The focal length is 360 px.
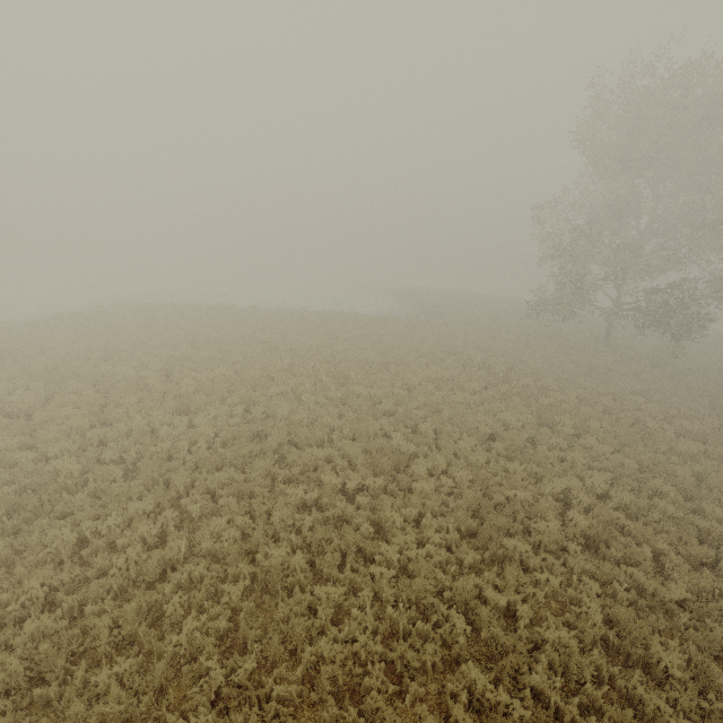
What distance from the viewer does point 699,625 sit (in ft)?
23.7

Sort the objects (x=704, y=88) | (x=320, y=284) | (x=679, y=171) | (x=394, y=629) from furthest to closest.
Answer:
1. (x=320, y=284)
2. (x=679, y=171)
3. (x=704, y=88)
4. (x=394, y=629)

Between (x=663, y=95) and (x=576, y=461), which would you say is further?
(x=663, y=95)

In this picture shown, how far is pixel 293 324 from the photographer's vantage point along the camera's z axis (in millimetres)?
24203

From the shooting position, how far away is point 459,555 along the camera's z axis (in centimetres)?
827

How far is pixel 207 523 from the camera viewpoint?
28.0 ft

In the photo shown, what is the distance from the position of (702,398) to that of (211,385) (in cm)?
2368

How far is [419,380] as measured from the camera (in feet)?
56.9

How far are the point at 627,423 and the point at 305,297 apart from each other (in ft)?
93.5

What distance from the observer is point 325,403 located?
14.3 m

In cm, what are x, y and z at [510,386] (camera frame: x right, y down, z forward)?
(713, 122, 1734)

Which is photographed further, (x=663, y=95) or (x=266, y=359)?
(x=663, y=95)

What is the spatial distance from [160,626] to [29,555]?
301cm

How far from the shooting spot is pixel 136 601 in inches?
240

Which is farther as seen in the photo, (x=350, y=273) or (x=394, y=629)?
(x=350, y=273)

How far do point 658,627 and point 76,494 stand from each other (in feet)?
43.7

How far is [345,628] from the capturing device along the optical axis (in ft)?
20.7

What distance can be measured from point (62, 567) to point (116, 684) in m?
2.93

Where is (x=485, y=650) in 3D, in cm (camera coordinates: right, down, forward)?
(224, 522, 654)

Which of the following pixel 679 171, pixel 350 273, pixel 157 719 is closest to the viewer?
pixel 157 719
